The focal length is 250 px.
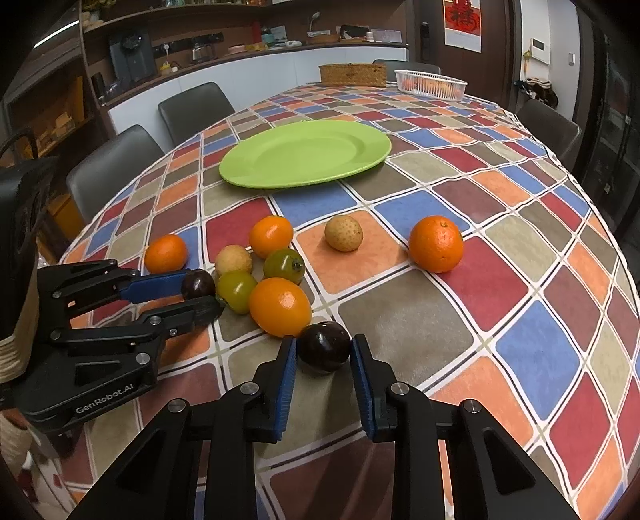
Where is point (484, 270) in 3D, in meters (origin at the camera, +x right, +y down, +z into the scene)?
(0.123, -0.004, 0.161)

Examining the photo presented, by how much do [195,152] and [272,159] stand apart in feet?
0.762

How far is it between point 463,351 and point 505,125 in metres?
0.672

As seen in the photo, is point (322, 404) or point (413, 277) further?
point (413, 277)

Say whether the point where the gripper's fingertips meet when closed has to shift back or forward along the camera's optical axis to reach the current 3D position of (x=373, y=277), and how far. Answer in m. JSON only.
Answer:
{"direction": "forward", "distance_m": 0.037}

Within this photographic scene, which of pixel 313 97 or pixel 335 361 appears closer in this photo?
pixel 335 361

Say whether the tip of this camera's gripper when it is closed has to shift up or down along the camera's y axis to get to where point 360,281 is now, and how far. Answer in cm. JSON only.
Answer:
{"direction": "up", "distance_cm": 3.2}

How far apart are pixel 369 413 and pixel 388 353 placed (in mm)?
65

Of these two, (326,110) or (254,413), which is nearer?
(254,413)

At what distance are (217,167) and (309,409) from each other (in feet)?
1.137

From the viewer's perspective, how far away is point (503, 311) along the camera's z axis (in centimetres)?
13.7

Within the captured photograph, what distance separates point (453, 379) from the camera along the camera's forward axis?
0.117 metres

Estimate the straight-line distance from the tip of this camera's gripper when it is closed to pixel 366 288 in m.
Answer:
0.050

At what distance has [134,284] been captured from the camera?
0.129 m

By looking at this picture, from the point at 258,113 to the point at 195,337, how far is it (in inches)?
24.62

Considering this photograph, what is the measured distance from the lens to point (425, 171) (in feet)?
0.833

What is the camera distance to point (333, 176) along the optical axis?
21.7 centimetres

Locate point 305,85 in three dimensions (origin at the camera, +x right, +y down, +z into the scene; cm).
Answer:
(-8.2, -84.6, 85.6)

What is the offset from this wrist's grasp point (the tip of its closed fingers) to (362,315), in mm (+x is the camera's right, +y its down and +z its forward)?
(22, -12, 20)

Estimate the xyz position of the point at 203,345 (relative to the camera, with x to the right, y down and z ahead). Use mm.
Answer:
(-80, 46, 145)

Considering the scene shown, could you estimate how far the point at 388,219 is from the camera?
0.668 feet

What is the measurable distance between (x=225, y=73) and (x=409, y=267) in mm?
1478

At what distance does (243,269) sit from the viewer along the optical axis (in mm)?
164

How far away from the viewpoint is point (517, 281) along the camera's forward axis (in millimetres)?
150

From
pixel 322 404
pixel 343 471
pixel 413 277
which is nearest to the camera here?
pixel 343 471

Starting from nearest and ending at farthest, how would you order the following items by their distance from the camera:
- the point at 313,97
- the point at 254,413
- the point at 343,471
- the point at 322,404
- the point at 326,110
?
the point at 254,413 → the point at 343,471 → the point at 322,404 → the point at 326,110 → the point at 313,97

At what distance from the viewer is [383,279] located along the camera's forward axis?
165mm
